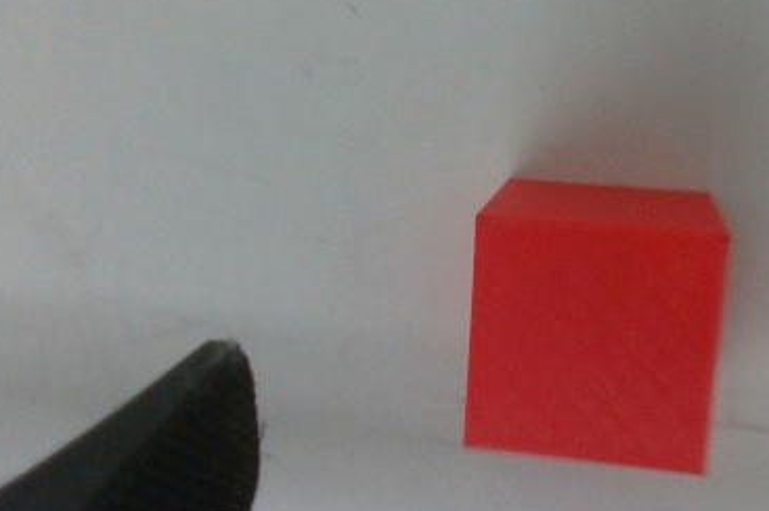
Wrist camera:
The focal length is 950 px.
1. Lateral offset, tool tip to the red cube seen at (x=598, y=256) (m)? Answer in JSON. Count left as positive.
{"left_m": -0.014}
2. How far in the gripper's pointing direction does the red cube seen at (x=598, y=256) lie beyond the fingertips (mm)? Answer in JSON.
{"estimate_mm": 61}
